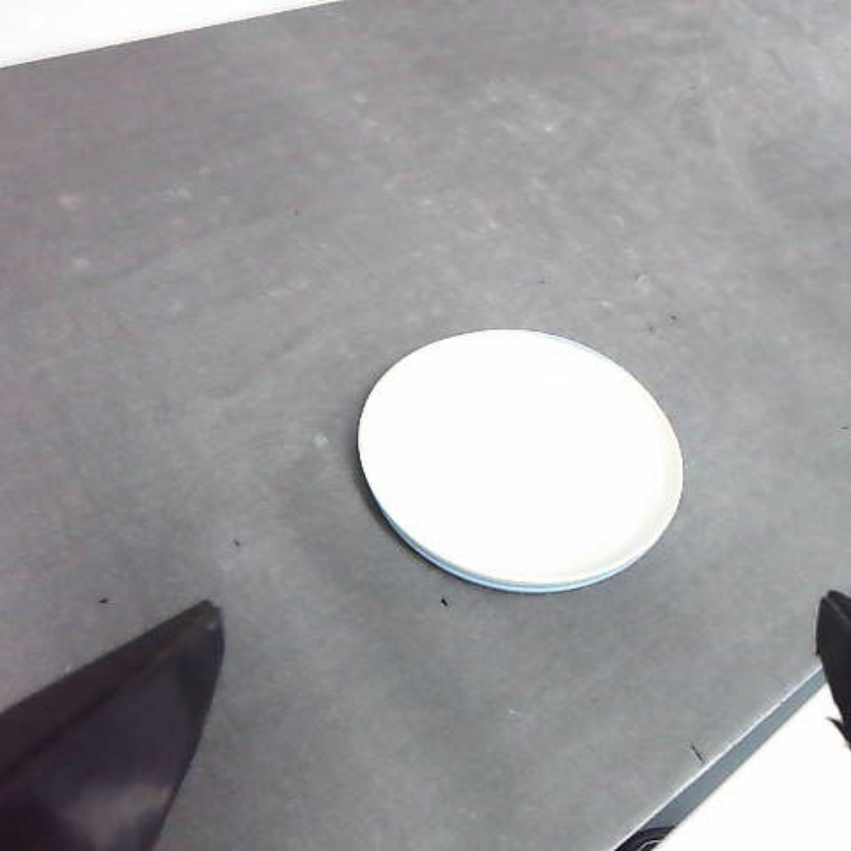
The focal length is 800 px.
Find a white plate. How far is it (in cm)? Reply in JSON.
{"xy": [520, 460], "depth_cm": 52.2}
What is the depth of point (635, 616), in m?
0.472
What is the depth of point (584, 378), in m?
0.561
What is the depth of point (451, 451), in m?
0.517
